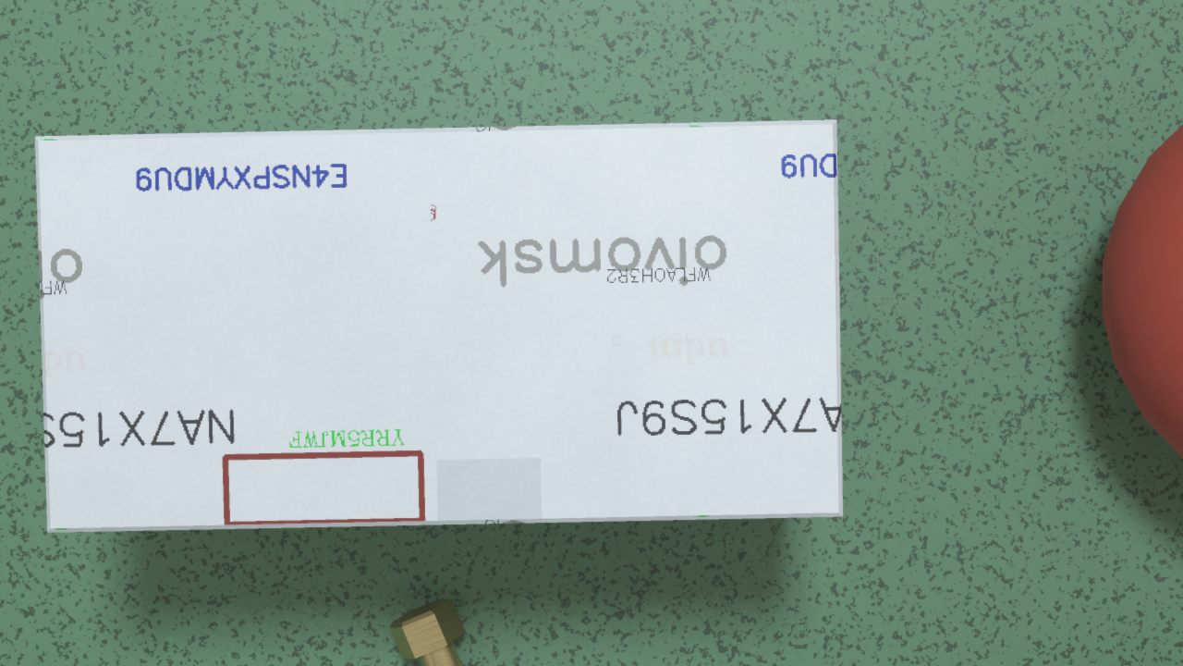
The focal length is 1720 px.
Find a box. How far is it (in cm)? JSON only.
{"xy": [440, 326], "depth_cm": 28.5}
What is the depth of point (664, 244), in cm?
28.5
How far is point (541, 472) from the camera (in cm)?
28.6
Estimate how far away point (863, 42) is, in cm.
36.2
